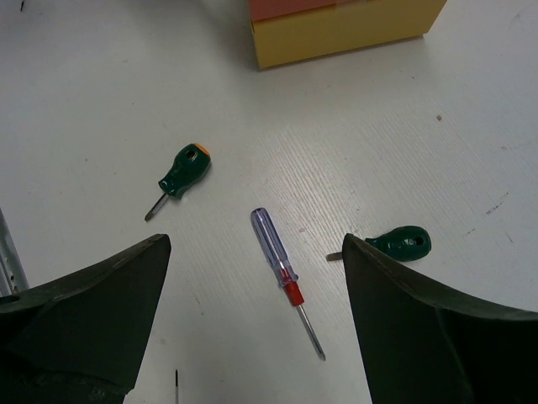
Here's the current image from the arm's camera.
Current distance from fingertips to the blue-and-red screwdriver at pixel (282, 269)? Answer in mm. Return JSON.

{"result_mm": 183}

